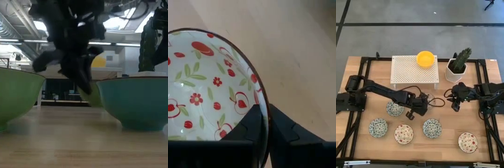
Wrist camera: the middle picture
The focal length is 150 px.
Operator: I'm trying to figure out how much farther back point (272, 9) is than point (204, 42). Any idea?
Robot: 4.3 cm
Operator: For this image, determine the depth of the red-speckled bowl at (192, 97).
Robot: 14.2 cm
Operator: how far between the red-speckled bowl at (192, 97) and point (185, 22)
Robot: 10.9 cm
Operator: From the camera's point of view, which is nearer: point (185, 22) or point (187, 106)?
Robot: point (187, 106)
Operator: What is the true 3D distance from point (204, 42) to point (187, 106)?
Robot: 6.6 cm
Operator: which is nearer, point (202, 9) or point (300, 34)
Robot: point (300, 34)
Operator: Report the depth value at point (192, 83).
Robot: 13.9 cm
